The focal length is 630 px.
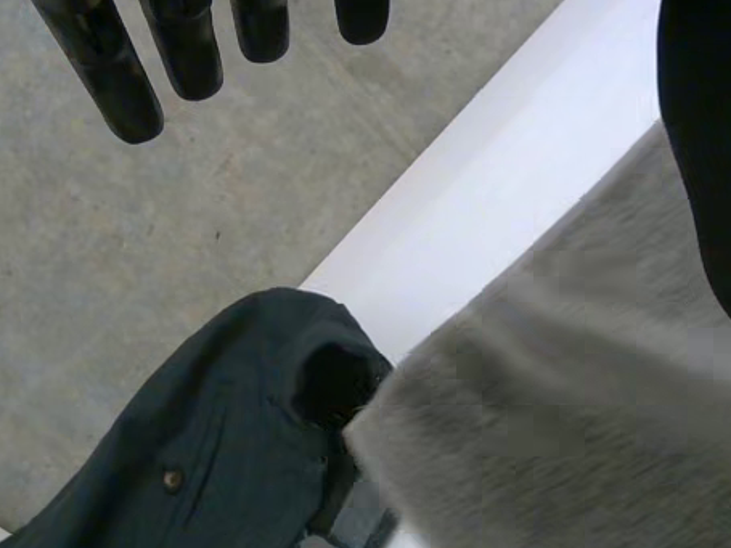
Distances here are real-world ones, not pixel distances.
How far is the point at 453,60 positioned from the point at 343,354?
20.15 inches

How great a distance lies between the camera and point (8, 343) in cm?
61.3

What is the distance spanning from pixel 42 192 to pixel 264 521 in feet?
1.44

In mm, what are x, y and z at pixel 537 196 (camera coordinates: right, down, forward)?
(103, -46, 377)

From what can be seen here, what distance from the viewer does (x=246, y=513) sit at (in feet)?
1.05

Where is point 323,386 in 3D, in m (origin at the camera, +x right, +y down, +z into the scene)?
(-0.019, 0.052, 0.289)

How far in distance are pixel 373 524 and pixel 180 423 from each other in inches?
6.70

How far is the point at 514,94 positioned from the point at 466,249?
9.73 inches

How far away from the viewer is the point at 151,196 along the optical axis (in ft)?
2.07

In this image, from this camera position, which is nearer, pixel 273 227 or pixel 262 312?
pixel 262 312

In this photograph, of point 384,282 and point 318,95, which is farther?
point 318,95

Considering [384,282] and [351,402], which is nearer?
[351,402]

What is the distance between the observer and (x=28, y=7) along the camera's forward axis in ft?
1.90

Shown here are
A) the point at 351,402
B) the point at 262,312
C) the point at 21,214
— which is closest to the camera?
the point at 351,402

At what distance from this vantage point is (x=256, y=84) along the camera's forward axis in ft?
2.12

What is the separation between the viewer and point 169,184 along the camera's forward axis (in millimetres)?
635

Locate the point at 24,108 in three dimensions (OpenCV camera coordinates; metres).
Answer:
(-0.315, -0.153, 0.590)

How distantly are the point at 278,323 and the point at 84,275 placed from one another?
36.7cm

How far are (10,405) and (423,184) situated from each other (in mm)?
457

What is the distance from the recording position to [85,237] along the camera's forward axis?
61.9 centimetres

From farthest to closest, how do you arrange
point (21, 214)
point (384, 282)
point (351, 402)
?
point (21, 214) → point (384, 282) → point (351, 402)

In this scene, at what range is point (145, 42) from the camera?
60.8cm

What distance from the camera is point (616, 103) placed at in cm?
38.9
